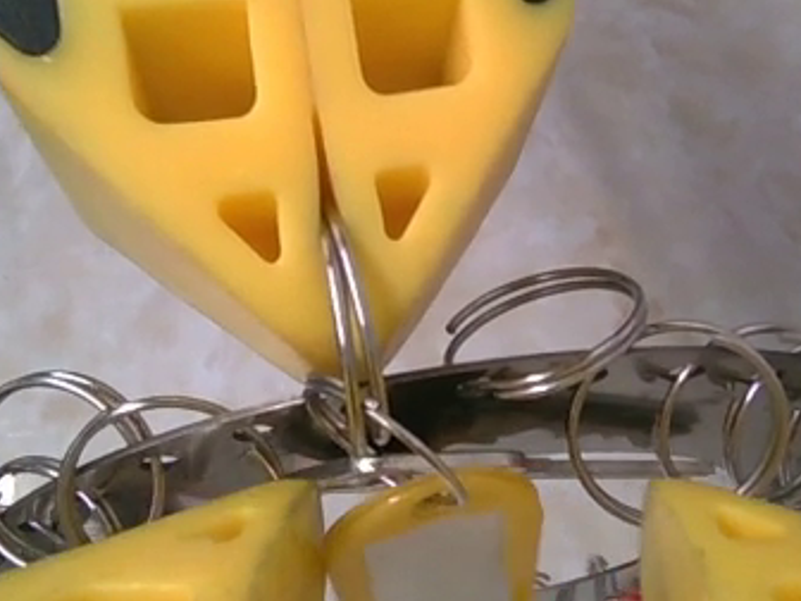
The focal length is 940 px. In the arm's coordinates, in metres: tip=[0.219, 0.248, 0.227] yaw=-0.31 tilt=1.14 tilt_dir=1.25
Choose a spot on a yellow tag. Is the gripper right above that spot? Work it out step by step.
Yellow tag: pixel (432, 571)
Going straight down, the gripper lands at: (485, 541)
Gap right in the image ≈ -0.006 m
Gap up in the image ≈ -0.002 m
Image right, in the arm's axes = (cos(yaw), sin(yaw)) = (cos(-0.31), sin(-0.31)) = (0.952, -0.305)
Image up, in the arm's axes = (-sin(yaw), cos(yaw)) = (0.305, 0.952)
Move = gap right × image right + gap up × image up = -0.006 × (0.952, -0.305) + (-0.002) × (0.305, 0.952) = (-0.006, 0.000) m
New position = tip + move = (0.219, 0.248) + (-0.006, 0.000) = (0.213, 0.248) m
Length of the move = √((-0.006)² + 0.000²) = 0.006 m
Lined up (within 0.02 m)? 0.006 < 0.02, so yes
